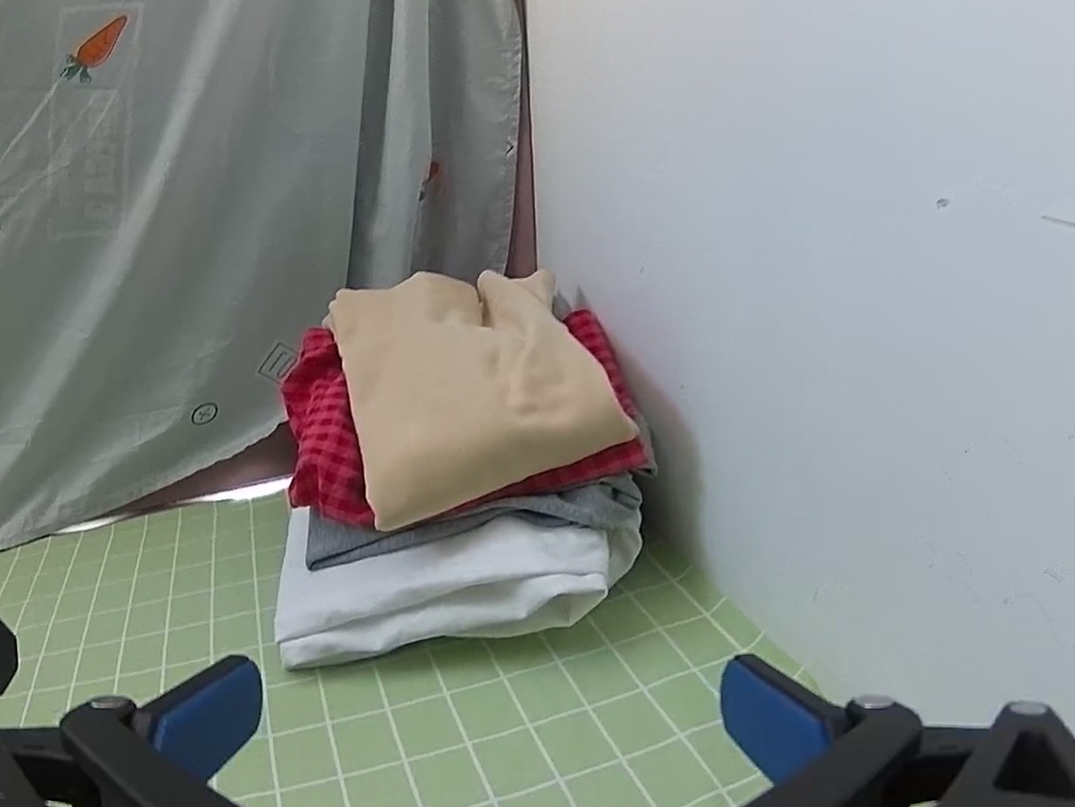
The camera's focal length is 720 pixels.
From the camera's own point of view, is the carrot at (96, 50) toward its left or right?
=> Left.
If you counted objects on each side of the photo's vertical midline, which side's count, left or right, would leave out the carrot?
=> Right.
